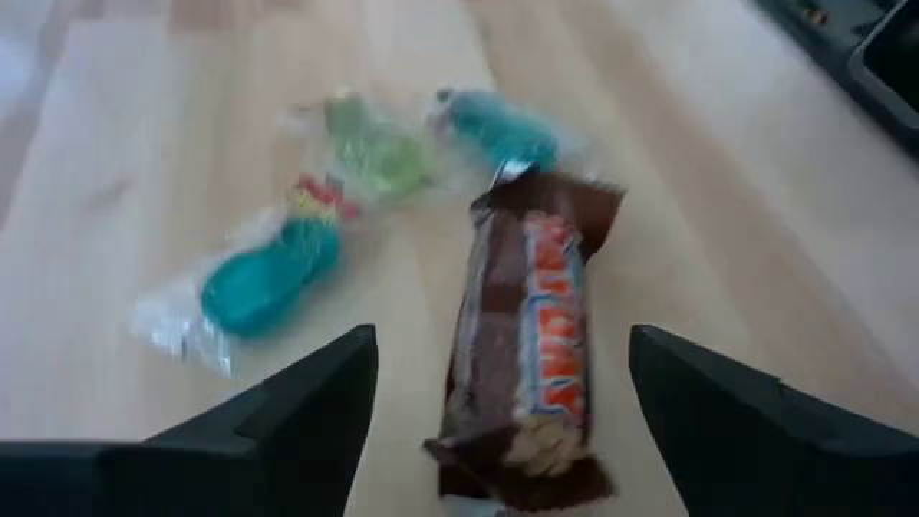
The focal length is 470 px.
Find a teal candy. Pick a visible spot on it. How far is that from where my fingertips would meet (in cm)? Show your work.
Where the fingertips would meet: pixel (506, 344), depth ≈ 11.0 cm
Teal candy: pixel (250, 293), depth ≈ 12.9 cm
Ahead = object depth − fingertip depth = 12.9 − 11.0 = 1.9 cm
Right of the fingertips ≈ -6.9 cm
Down from the fingertips ≈ -1.0 cm
Straight-line distance = √(ahead² + right² + down²) = √(1.9² + (-6.9)² + (-1.0)²) = 7.2 cm
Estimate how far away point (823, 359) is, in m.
0.132
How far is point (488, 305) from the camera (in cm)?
11.8
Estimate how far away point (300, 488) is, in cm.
6.8
